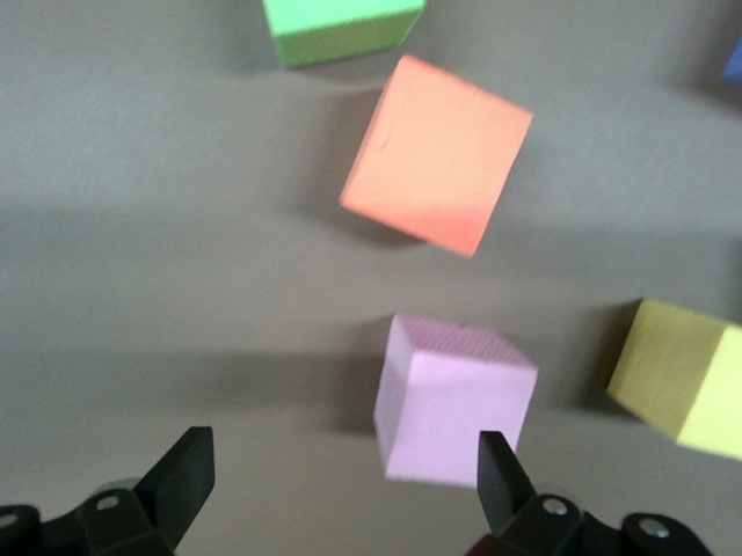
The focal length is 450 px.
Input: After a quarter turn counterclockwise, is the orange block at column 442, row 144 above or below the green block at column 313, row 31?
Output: above
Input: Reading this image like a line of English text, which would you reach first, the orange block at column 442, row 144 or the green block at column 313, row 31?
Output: the green block
